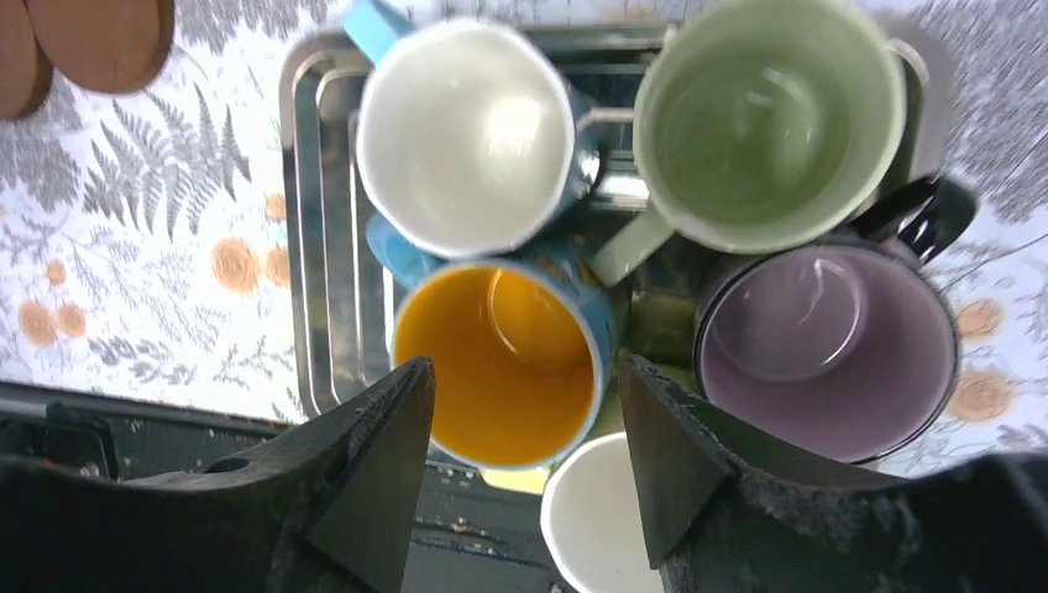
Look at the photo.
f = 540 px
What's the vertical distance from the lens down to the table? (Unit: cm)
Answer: 29.7 centimetres.
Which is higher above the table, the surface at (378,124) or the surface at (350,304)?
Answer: The surface at (378,124).
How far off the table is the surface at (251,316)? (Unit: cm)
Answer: 0.0 centimetres.
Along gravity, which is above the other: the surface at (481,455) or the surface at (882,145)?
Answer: The surface at (481,455).
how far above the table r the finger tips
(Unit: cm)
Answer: 16.1 centimetres.
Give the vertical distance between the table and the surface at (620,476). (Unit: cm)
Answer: 10.1 centimetres.
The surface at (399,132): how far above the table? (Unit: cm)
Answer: 10.8 centimetres.
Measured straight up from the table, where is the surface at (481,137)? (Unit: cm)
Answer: 10.2 centimetres.
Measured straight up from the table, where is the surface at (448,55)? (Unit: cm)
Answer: 11.0 centimetres.
